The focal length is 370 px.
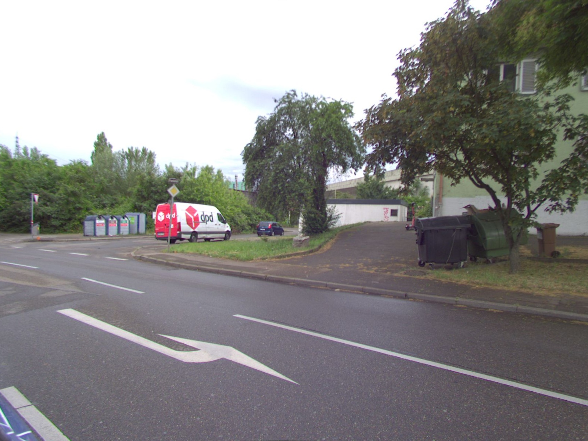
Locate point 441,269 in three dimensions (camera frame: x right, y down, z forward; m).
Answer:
(4.01, 1.31, 10.06)

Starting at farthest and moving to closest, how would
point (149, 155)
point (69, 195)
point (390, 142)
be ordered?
point (149, 155), point (69, 195), point (390, 142)

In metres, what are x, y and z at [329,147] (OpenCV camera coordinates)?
(1.58, -3.15, 16.22)

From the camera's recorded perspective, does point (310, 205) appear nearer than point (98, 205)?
Yes

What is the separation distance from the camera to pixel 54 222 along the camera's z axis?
113 feet

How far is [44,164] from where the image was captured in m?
41.7

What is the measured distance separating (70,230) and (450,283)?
36338mm

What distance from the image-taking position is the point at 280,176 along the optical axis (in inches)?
629

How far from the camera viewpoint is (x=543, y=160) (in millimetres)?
9966

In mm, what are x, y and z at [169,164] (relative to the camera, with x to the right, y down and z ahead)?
(-15748, -6899, 45962)

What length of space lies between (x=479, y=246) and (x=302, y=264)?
5.23 metres

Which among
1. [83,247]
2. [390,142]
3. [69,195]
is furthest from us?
[69,195]

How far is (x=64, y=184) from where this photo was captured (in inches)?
1460

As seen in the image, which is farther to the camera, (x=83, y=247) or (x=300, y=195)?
(x=83, y=247)

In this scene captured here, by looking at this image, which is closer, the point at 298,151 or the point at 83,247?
the point at 298,151

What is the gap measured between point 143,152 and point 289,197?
105 feet

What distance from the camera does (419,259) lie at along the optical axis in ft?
35.3

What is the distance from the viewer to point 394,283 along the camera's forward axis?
8.85 metres

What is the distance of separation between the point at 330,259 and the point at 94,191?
35.6 meters

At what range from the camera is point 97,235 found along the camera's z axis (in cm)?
2895

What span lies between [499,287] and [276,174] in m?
10.3

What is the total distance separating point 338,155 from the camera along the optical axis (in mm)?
18637

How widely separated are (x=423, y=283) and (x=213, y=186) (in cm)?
3474
